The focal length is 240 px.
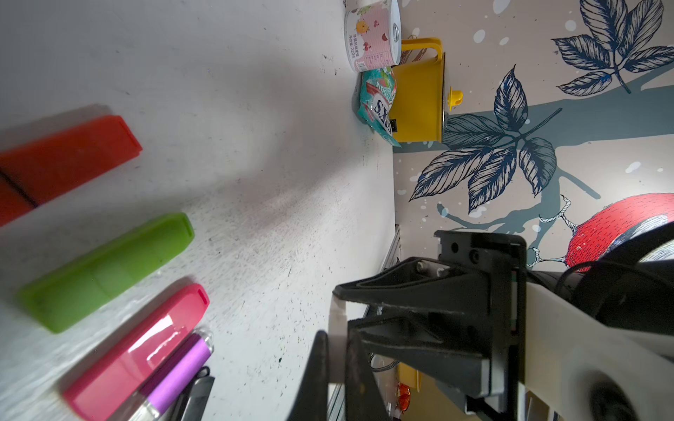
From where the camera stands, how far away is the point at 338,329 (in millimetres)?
92

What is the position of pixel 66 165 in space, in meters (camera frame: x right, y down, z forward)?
(-0.093, -0.013, 0.082)

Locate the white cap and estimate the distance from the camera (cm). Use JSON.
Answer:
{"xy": [337, 327], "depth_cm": 9.3}

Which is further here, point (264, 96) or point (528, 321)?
point (264, 96)

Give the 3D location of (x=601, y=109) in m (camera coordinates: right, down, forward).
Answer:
(0.542, -0.183, 0.479)

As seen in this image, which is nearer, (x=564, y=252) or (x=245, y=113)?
(x=245, y=113)

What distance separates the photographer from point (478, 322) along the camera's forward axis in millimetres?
130

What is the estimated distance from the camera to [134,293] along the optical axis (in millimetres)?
108

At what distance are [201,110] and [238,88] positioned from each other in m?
0.035

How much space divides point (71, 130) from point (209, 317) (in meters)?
0.109

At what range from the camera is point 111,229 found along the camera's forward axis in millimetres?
100

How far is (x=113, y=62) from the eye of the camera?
99 millimetres

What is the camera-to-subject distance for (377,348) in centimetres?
12.6

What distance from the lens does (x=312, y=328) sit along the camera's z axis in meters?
0.263

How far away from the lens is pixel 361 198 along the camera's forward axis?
0.411 m

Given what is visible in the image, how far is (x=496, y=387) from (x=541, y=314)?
4.2cm

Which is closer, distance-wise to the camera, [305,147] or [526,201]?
[305,147]

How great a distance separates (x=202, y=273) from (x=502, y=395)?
0.179 m
